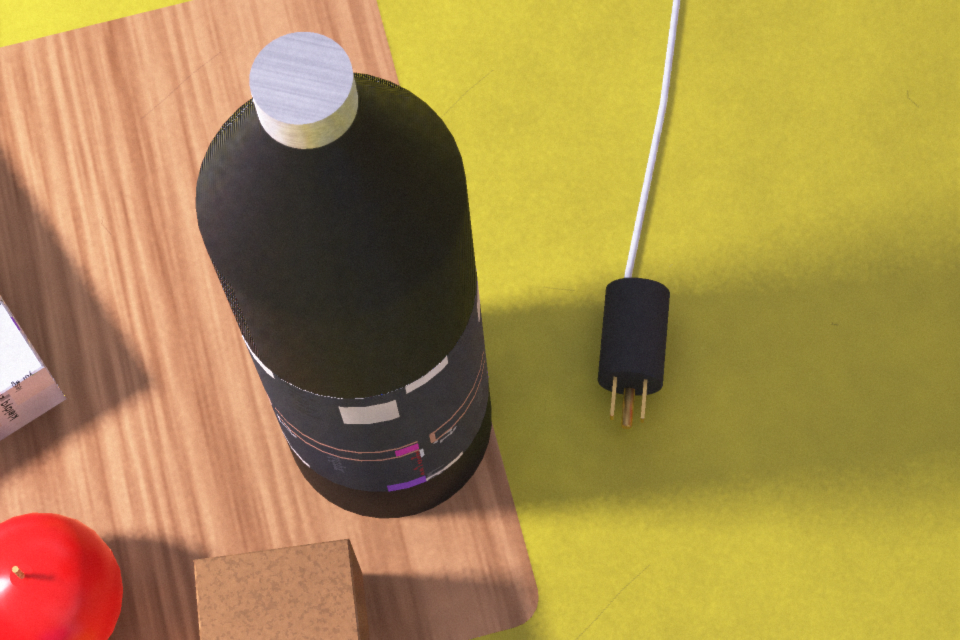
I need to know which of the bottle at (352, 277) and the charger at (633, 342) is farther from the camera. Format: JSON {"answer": "charger"}
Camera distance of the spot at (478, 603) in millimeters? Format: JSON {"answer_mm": 852}
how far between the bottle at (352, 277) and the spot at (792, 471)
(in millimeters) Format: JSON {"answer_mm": 295}
